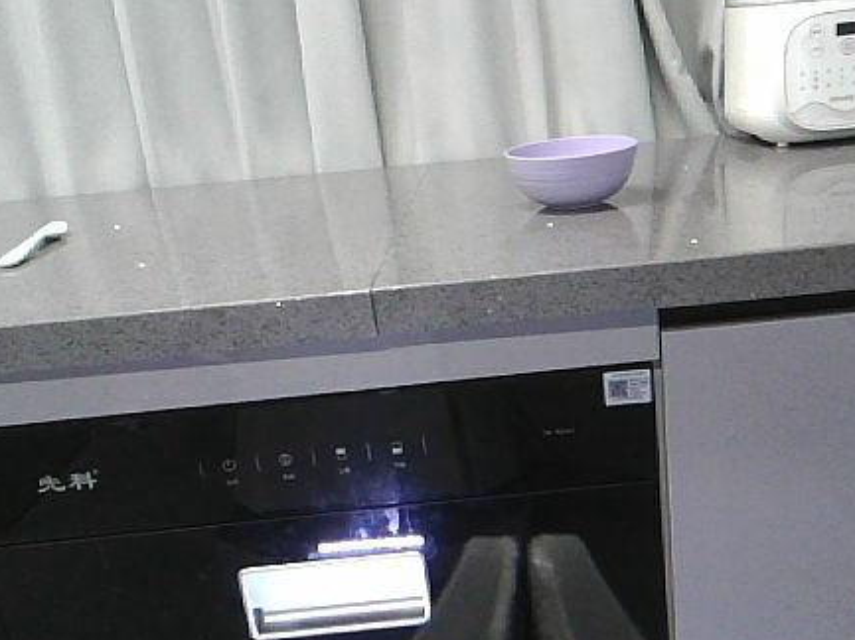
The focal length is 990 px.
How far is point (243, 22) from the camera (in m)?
1.321
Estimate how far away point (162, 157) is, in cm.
137.9
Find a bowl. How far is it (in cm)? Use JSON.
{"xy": [573, 172], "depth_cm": 94.2}
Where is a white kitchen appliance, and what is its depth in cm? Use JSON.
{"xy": [818, 44], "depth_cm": 114.0}
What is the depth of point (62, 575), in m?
0.880
